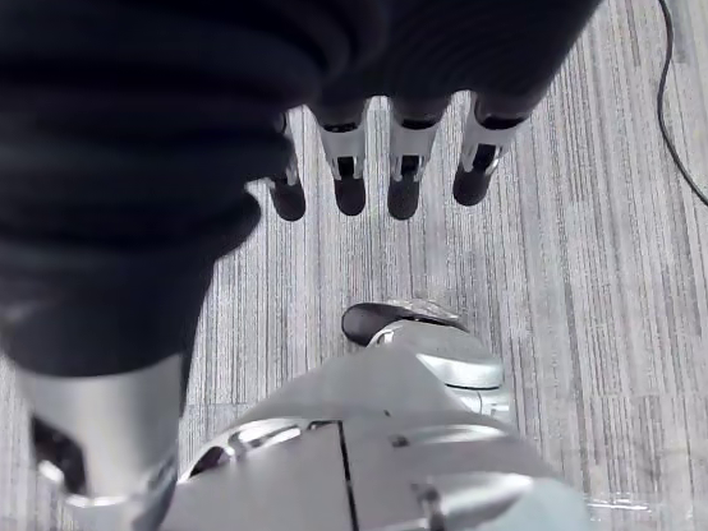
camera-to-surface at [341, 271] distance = 62.9 centimetres
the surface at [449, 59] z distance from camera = 8.4 centimetres
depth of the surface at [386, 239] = 63.6 centimetres
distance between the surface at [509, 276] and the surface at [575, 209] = 14.8 centimetres
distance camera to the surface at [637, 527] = 59.5 centimetres
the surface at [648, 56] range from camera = 67.2 centimetres
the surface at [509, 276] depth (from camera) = 62.9 centimetres
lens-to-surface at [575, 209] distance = 64.2 centimetres
